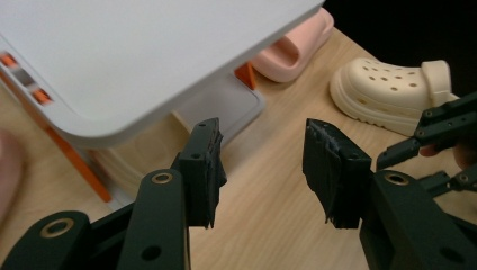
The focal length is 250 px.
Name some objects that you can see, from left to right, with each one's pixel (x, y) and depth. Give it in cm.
pink clog: [11, 153], 22.7 cm
pink clog: [285, 60], 38.1 cm
beige clog: [394, 98], 36.2 cm

